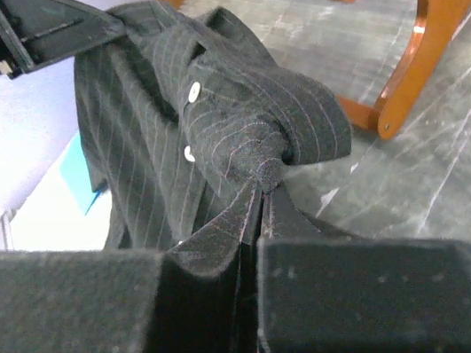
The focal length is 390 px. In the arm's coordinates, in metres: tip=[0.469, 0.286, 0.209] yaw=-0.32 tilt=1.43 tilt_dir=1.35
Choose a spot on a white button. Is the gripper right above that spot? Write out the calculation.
White button: pixel (193, 95)
Spot straight below the gripper: (416, 273)
Gap right in the picture ≈ -0.055 m
Gap up in the picture ≈ 0.068 m
Picture right, in the arm's axes = (cos(yaw), sin(yaw)) = (cos(-0.32), sin(-0.32)) = (0.949, -0.315)
Picture up, in the arm's axes = (-sin(yaw), cos(yaw)) = (0.315, 0.949)
Move = gap right * picture right + gap up * picture up = -0.055 * (0.949, -0.315) + 0.068 * (0.315, 0.949) = (-0.031, 0.082) m
New position = tip + move = (0.469, 0.286) + (-0.031, 0.082) = (0.438, 0.368) m
Length of the move = sqrt((-0.031)^2 + 0.082^2) = 0.088 m
Lined up (within 0.02 m)? 0.088 >= 0.02, so no
